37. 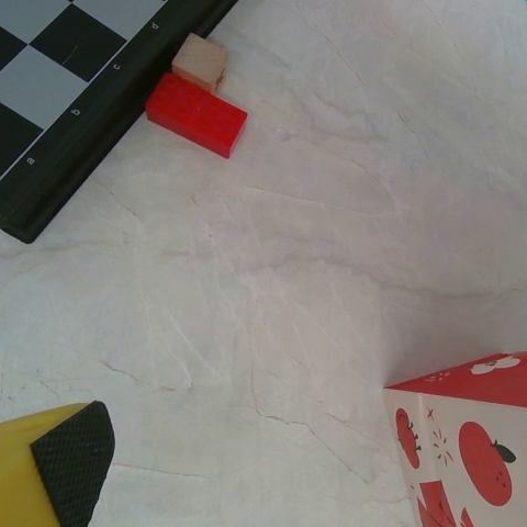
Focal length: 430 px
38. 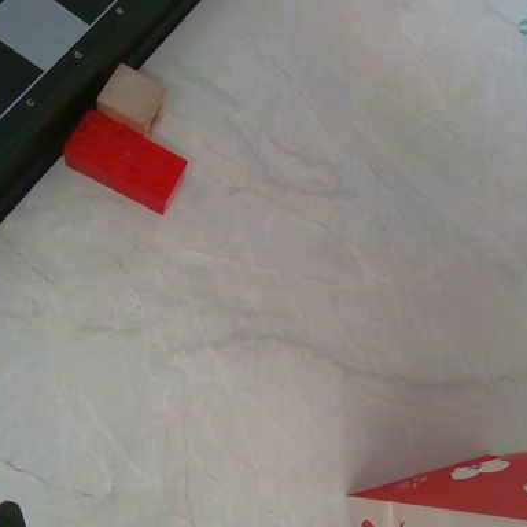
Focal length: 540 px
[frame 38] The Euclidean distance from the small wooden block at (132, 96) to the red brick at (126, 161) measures 3.7 cm.
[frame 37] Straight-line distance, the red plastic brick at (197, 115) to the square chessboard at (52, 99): 8.7 cm.
